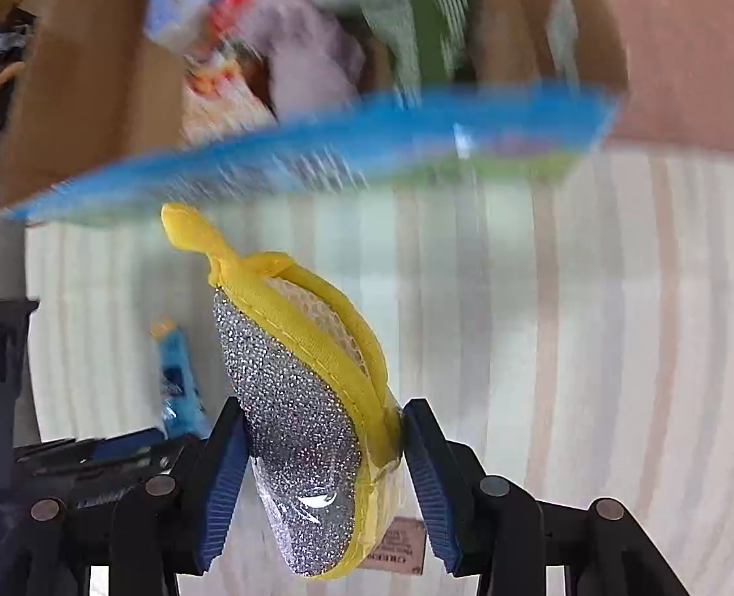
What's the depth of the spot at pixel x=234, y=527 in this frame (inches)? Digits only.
10.6

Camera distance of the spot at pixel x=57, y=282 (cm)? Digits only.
31.2

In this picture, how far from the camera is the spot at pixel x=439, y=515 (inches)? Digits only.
3.0

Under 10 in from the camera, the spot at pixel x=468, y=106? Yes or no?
yes

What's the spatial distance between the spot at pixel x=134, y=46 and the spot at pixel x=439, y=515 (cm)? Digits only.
41.2

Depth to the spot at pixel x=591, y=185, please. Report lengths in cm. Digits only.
20.2

